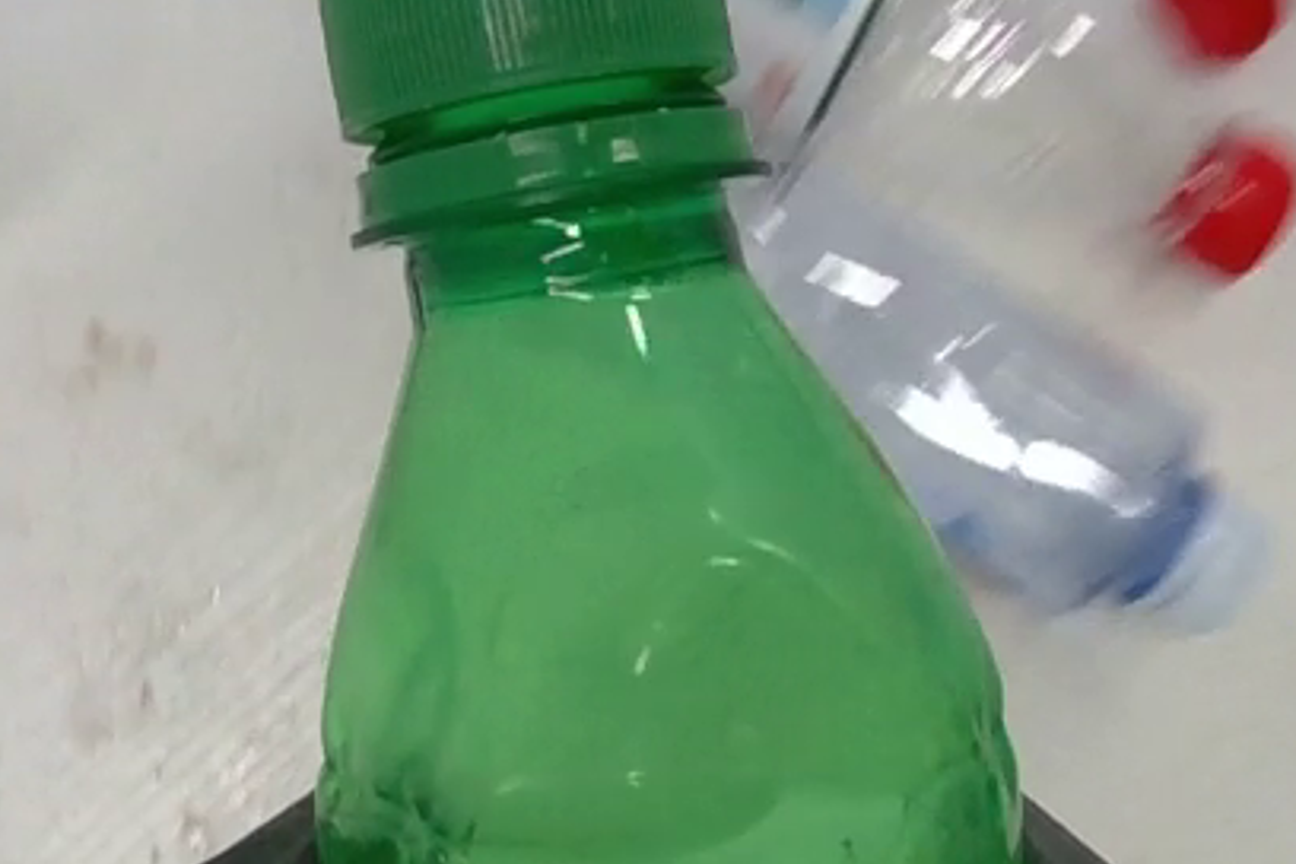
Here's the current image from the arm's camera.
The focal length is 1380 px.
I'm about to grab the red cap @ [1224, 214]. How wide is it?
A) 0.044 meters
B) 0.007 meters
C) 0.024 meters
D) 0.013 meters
C
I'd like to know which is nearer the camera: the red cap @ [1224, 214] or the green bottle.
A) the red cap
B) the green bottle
B
